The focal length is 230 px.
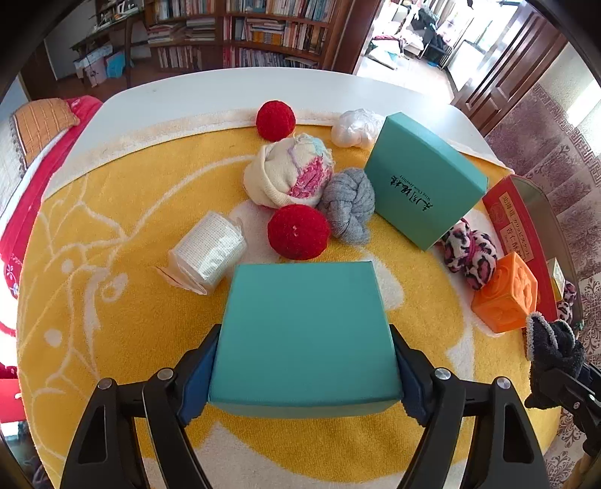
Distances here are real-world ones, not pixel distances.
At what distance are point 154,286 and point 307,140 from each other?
0.155 meters

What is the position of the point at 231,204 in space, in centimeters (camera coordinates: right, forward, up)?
(-5.9, 17.8, 4.9)

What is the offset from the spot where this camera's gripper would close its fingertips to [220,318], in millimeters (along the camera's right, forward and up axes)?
(-57, 16, -2)

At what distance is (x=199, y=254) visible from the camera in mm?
124

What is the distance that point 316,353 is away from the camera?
0.094 metres

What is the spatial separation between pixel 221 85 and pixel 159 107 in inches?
3.82

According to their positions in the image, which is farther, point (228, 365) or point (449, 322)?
point (449, 322)

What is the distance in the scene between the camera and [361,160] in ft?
0.716

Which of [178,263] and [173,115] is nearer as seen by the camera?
[178,263]

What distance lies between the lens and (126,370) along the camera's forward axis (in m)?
0.119

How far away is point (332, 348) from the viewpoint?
9.5 cm

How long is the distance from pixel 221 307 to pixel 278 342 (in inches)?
2.71

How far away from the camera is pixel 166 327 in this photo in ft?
0.449

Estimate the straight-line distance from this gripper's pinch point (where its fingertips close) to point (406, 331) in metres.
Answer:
0.088

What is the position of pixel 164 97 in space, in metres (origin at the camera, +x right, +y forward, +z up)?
(-0.210, 0.231, 0.251)

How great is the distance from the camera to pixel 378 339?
0.097 metres

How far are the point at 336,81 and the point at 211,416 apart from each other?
1.520ft

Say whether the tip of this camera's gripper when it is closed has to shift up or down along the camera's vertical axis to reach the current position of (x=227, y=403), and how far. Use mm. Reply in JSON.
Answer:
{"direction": "down", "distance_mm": 23}

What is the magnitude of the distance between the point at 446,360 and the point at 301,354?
0.146 m

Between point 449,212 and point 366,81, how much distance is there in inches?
13.78

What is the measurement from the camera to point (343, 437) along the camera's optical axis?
0.420 feet

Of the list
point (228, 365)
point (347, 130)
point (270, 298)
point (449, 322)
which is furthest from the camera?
point (347, 130)

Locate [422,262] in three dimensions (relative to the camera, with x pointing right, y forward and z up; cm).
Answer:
(10.6, 18.8, 0.2)

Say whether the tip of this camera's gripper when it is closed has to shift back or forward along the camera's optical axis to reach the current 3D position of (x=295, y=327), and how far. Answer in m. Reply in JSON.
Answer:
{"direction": "back", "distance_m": 0.028}

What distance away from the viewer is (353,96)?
0.930 feet

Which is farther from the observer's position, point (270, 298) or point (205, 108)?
point (205, 108)

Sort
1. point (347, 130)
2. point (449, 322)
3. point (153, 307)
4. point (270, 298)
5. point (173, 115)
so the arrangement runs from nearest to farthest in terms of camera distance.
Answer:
point (270, 298) < point (153, 307) < point (449, 322) < point (347, 130) < point (173, 115)
